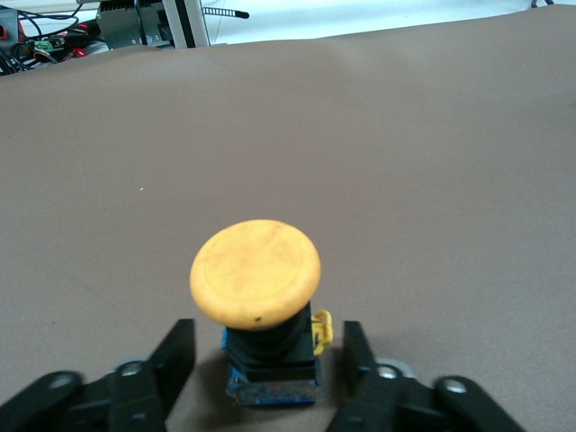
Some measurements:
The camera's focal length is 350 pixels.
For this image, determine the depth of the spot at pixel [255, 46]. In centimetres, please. 45.2 centimetres
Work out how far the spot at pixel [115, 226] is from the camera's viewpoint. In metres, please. 0.228 metres
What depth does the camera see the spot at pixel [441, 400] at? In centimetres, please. 10.1 centimetres
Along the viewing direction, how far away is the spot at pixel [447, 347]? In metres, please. 0.153 metres
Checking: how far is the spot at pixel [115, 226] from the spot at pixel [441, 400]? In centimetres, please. 20.9 centimetres
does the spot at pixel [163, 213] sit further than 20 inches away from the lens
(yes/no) no
